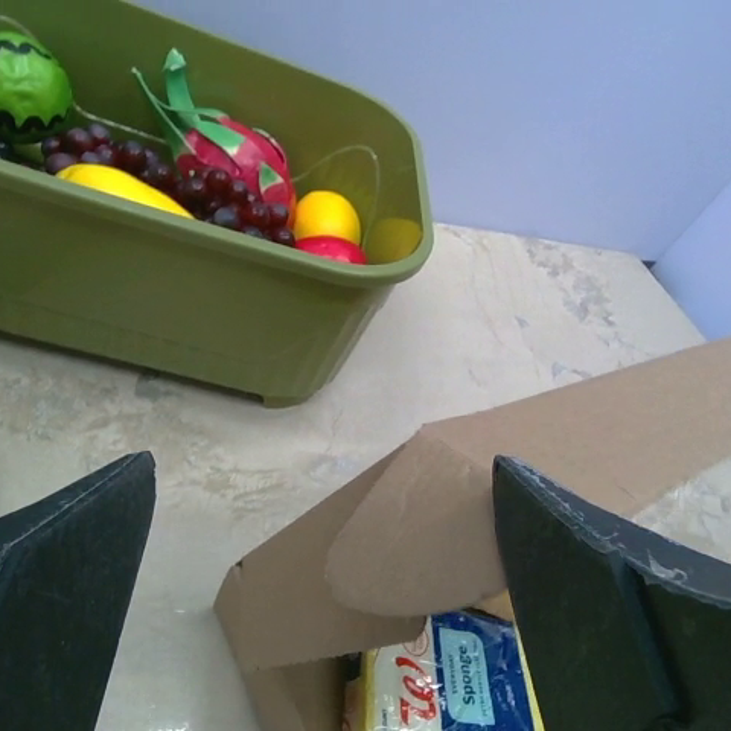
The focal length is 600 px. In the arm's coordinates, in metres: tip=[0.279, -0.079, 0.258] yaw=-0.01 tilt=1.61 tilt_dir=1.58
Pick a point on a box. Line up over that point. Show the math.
Box: at (396, 549)
Going straight down, the gripper lands at: (183, 721)
Gap right in the image ≈ 0.027 m
Gap up in the image ≈ -0.008 m, after correcting for the viewing angle (in raw pixels, the point is above the landing spot)
Image right, in the arm's axes = (cos(yaw), sin(yaw)) = (cos(-0.01), sin(-0.01)) = (1.000, -0.010)
Image up, in the arm's axes = (-sin(yaw), cos(yaw)) = (0.010, 1.000)
Move = gap right × image right + gap up × image up = 0.027 × (1.000, -0.010) + (-0.008) × (0.010, 1.000) = (0.027, -0.008) m
Target = tip + move = (0.279, -0.079) + (0.027, -0.008) = (0.306, -0.087) m
Length of the move = √(0.027² + (-0.008)²) = 0.028 m
Lined up before the move (within 0.02 m)? 0.028 ≥ 0.02, so no
